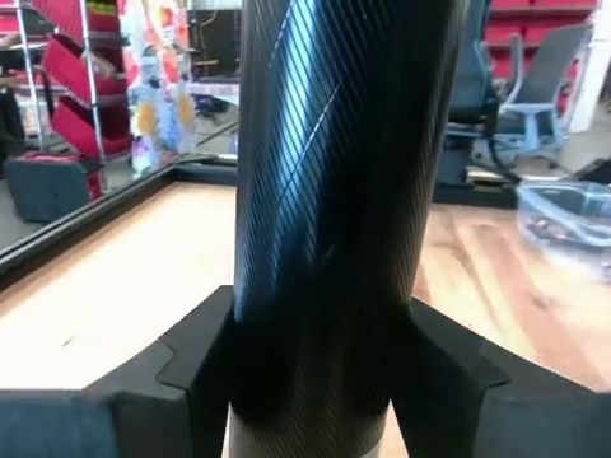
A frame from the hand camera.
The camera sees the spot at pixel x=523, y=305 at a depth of 0.329 m.
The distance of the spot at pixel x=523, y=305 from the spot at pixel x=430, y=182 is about 0.295 m.
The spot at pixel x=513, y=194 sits 0.529 m from the camera.
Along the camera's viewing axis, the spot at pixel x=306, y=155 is 0.069 m out.
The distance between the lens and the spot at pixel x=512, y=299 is 0.336 m.
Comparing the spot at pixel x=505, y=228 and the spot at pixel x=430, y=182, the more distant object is the spot at pixel x=505, y=228.
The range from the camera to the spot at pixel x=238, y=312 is 0.084 m.
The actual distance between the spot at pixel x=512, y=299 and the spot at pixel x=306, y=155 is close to 0.319 m.
